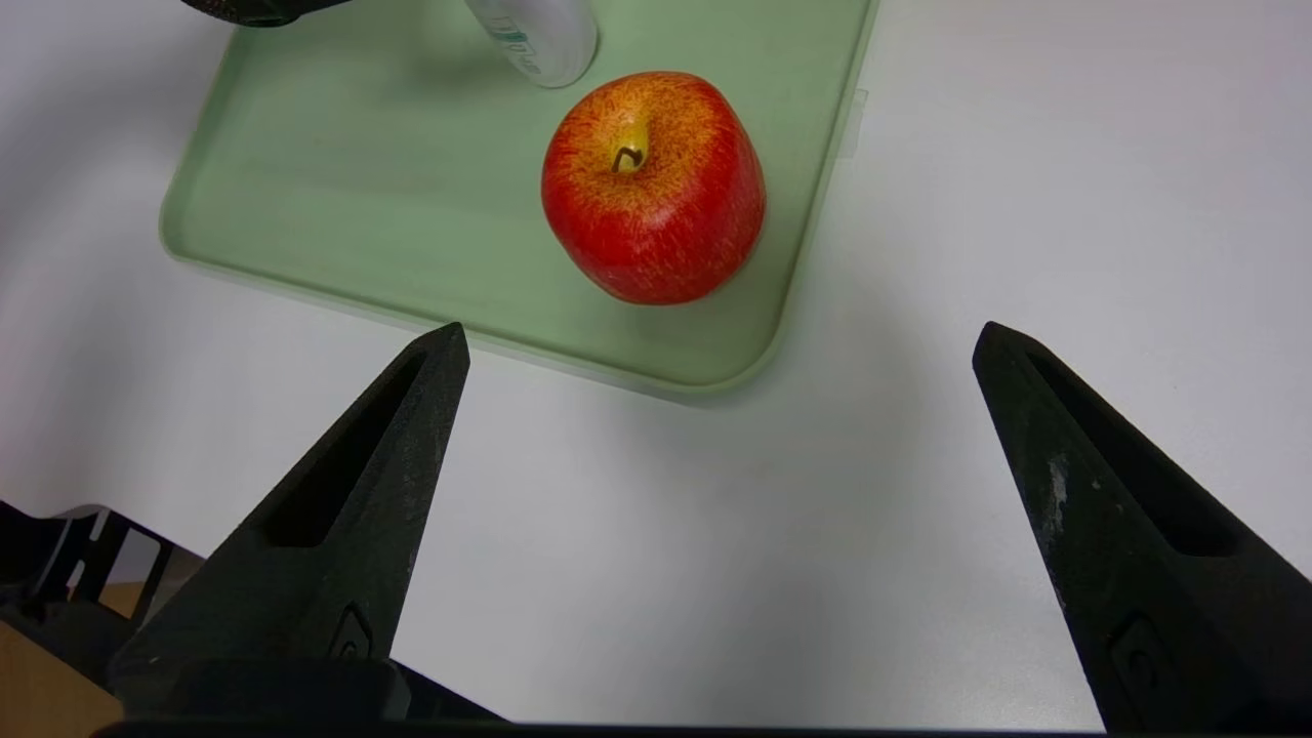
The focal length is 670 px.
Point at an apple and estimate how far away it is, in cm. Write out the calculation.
Location: (653, 182)
Opposite edges: (595, 90), (714, 289)
Apparent size = √((714 − 595)² + (289 − 90)²) = 232 px
Real size ≈ 7.9 cm
Depth = focal length × real size ÷ apparent size = 670 × 7.9 ÷ 232 = 22.8 cm
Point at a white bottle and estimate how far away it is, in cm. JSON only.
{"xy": [544, 49], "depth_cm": 29.6}
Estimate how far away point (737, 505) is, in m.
0.251
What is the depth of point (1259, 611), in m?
0.061
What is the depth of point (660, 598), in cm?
25.3
